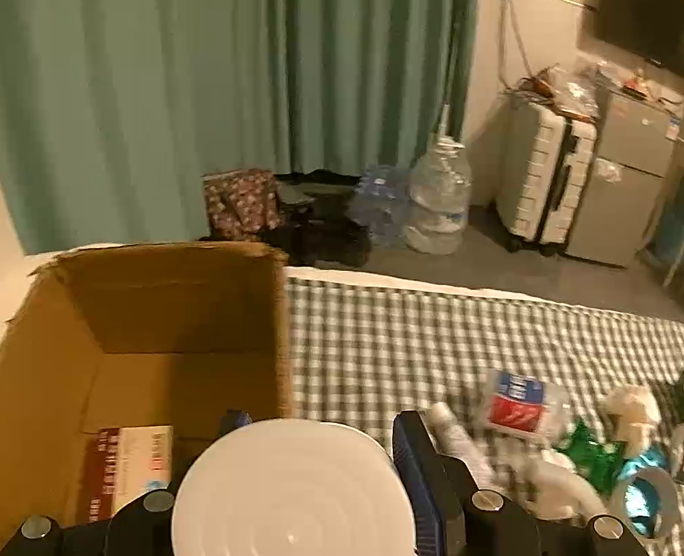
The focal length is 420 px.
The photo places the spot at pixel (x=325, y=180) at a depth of 86.1 inches.
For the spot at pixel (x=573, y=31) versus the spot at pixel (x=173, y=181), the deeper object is the spot at pixel (x=573, y=31).
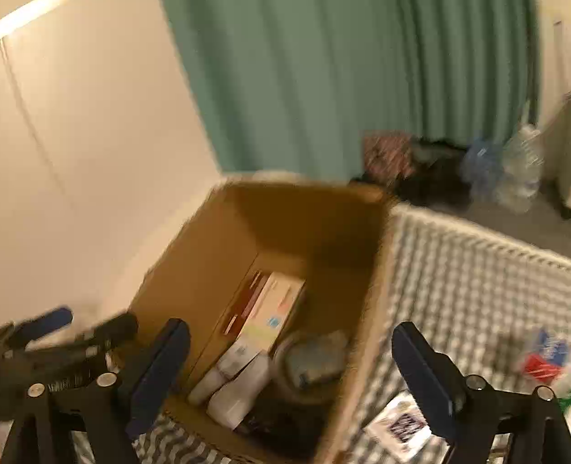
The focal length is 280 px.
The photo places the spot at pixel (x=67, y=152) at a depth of 14.2 inches.
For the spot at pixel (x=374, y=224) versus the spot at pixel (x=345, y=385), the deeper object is the spot at pixel (x=374, y=224).
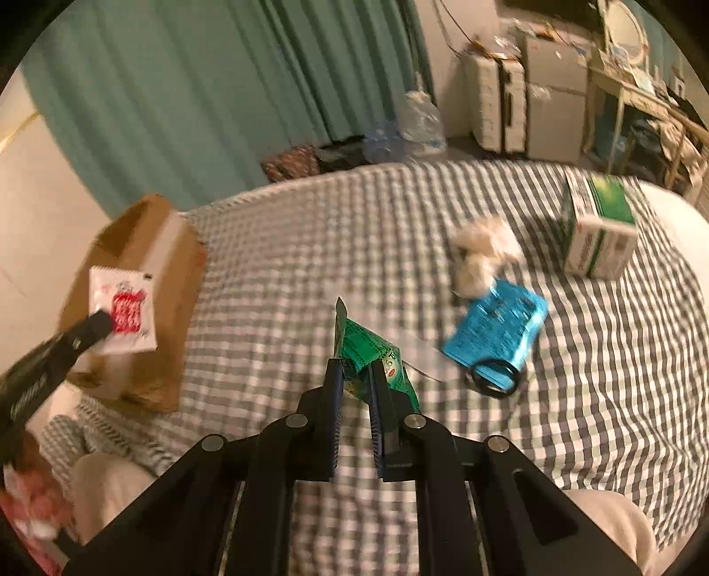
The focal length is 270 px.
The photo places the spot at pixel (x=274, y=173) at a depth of 56.5 inches.
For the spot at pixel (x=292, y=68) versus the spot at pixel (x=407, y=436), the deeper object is the spot at pixel (x=292, y=68).
